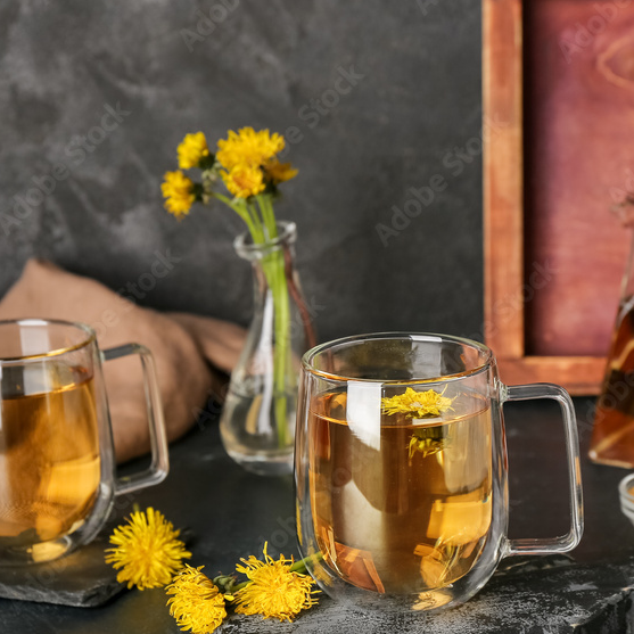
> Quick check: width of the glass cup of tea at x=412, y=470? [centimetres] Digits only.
12
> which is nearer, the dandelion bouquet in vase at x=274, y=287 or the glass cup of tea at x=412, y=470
glass cup of tea
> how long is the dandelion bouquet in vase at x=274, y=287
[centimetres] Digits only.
19
